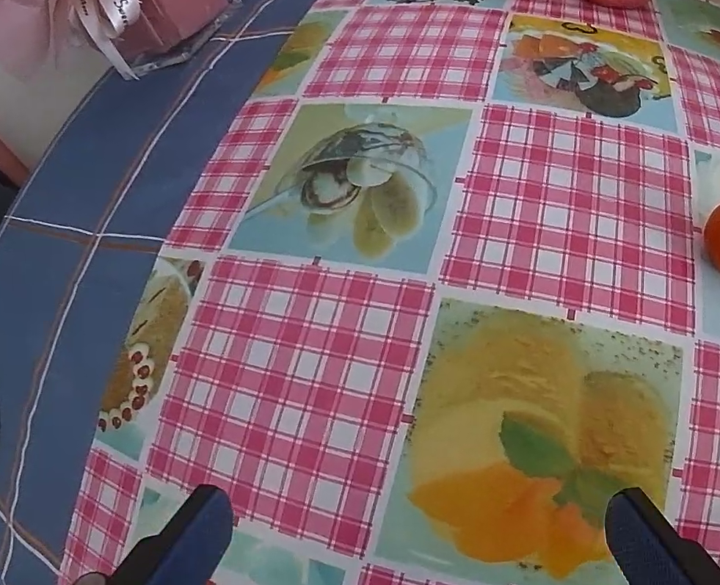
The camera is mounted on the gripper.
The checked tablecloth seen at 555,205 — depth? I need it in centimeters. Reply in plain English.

Judging by eye, the checked tablecloth seen at 555,205 is 20.5 cm from the camera.

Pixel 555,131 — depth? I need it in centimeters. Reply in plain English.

Judging by eye, pixel 555,131 is 22.5 cm from the camera.

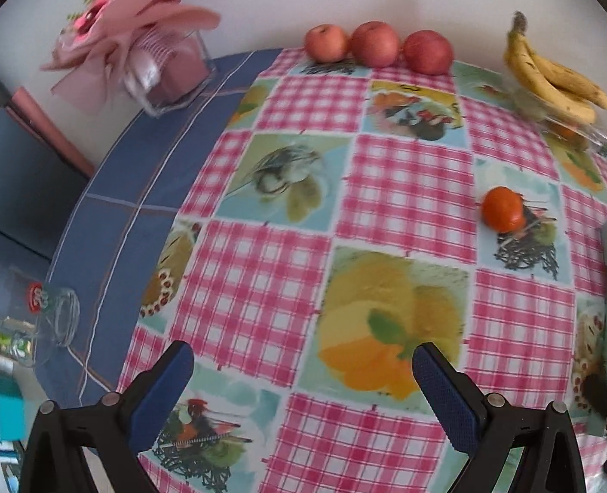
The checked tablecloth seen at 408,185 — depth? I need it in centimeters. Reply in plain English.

Judging by eye, the checked tablecloth seen at 408,185 is 22.2 cm from the camera.

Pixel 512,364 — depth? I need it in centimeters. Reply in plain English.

Judging by eye, pixel 512,364 is 14.2 cm from the camera.

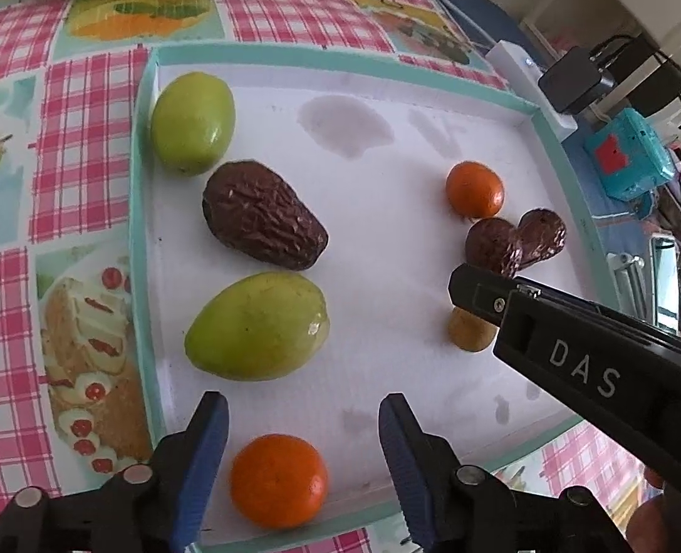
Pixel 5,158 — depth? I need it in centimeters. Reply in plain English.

Judging by eye, pixel 5,158 is 13.7 cm from the camera.

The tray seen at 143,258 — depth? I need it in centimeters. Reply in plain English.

Judging by eye, the tray seen at 143,258 is 13.1 cm from the camera.

